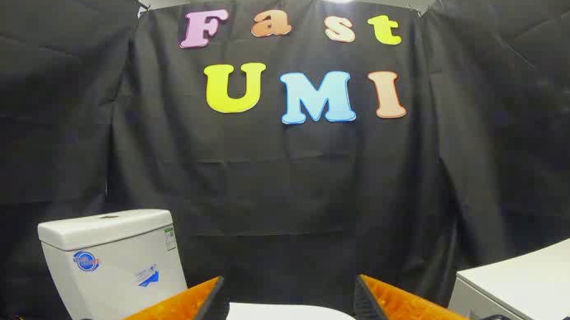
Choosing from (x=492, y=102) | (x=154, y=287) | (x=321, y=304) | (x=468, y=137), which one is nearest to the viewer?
(x=154, y=287)

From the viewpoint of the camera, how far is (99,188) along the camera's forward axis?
3.458 ft

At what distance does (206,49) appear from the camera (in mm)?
1416

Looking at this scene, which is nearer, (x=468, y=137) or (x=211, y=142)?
(x=468, y=137)

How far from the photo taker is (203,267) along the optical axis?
1.121 meters

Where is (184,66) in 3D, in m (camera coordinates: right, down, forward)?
(-0.562, -0.599, 1.355)

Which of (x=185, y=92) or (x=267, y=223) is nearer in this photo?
(x=267, y=223)

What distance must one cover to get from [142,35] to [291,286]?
1.838 metres

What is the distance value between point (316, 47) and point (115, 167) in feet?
4.236

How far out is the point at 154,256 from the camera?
0.553 metres

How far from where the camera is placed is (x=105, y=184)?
3.595 ft

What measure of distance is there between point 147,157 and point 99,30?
37.54 inches

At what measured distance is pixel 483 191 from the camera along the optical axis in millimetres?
866

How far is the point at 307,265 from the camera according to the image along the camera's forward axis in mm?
1128

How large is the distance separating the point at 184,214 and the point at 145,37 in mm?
1255

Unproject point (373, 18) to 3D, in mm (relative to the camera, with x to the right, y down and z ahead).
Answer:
(548, -1040, 1434)

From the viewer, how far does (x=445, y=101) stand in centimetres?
112.9

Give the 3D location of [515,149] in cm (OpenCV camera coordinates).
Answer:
(84.1, -5.2, 72.9)

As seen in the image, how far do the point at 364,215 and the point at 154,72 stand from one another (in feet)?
4.592

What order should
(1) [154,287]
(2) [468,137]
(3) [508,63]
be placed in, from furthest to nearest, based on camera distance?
1. (2) [468,137]
2. (3) [508,63]
3. (1) [154,287]

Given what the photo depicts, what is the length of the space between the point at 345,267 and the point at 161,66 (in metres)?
1.532

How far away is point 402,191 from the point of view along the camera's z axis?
120.7 cm

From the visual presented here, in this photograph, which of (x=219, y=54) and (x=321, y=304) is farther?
(x=219, y=54)
